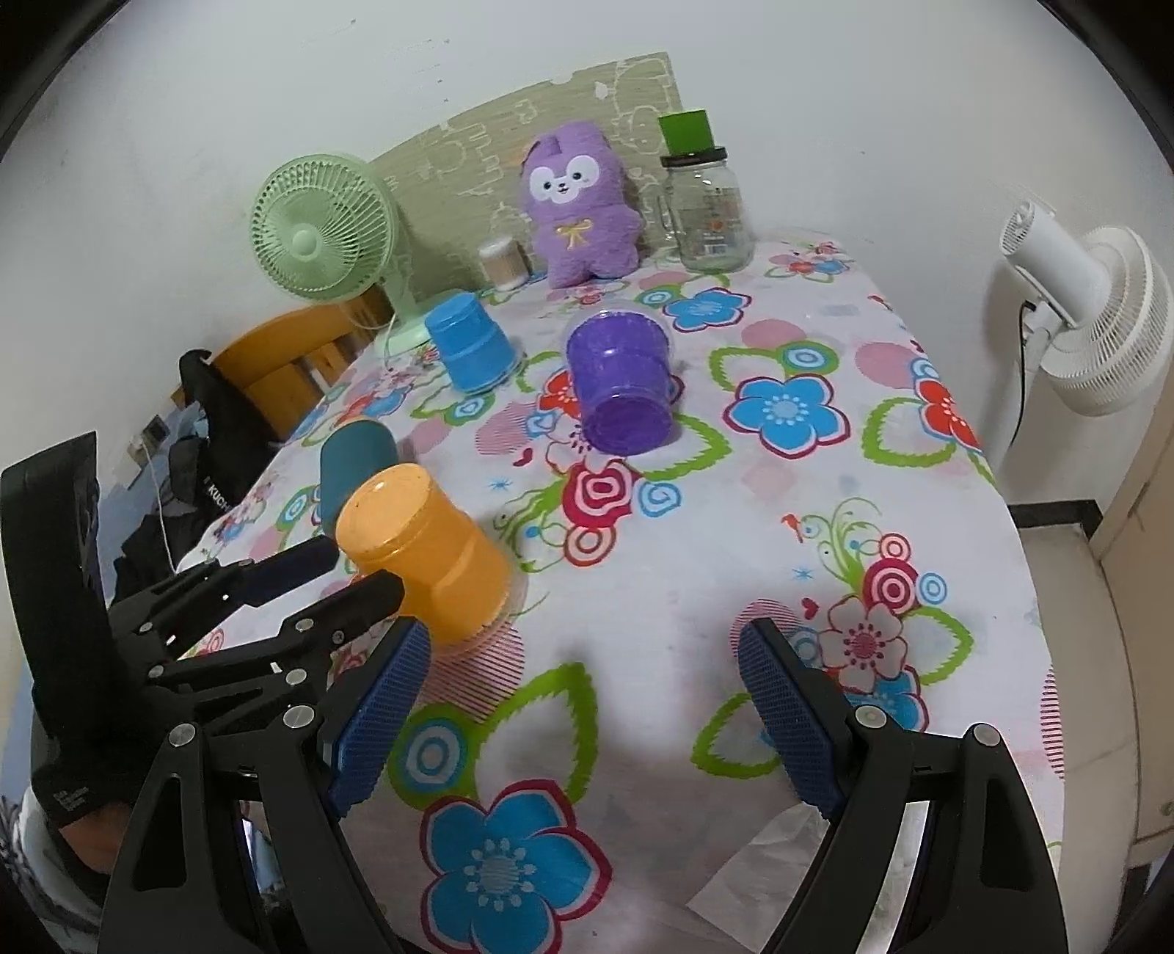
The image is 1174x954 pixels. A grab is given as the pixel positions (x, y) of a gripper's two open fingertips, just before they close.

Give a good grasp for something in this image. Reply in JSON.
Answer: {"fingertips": [[559, 398], [686, 365]]}

